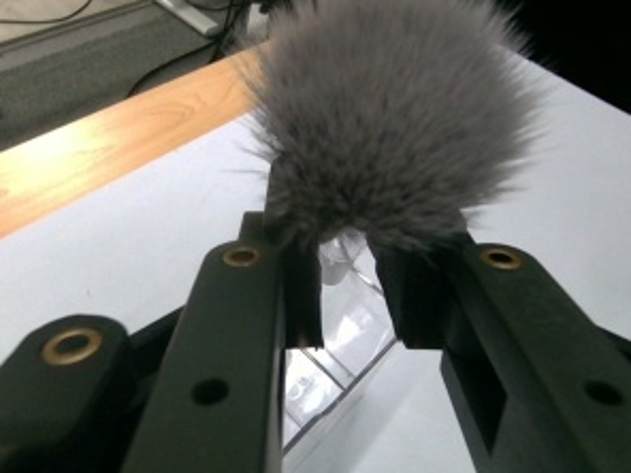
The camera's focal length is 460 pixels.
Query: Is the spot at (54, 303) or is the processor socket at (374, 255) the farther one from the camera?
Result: I can't tell, because I don't see any processor socket.
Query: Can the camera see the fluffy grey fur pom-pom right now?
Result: Yes.
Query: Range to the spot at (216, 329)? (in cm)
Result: Approximately 6.4 centimetres.
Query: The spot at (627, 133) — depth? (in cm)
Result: Approximately 46.8 centimetres.
